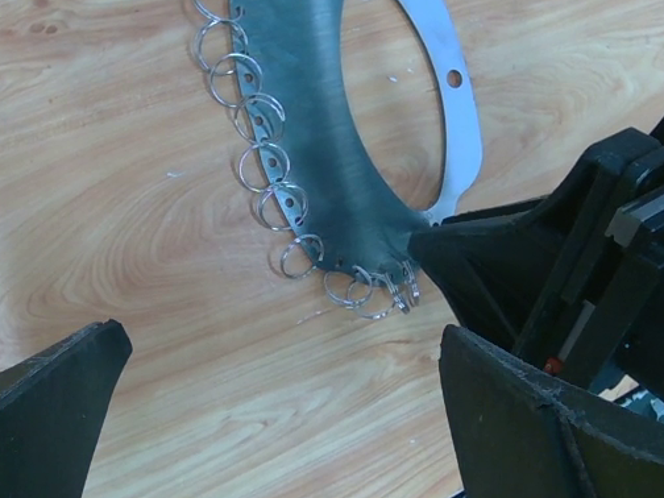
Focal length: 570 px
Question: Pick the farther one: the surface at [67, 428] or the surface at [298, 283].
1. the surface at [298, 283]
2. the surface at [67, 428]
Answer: 1

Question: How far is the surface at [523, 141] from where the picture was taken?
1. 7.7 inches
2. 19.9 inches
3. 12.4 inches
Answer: 3

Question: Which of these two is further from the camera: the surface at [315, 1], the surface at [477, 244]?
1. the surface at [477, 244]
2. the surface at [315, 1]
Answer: 2

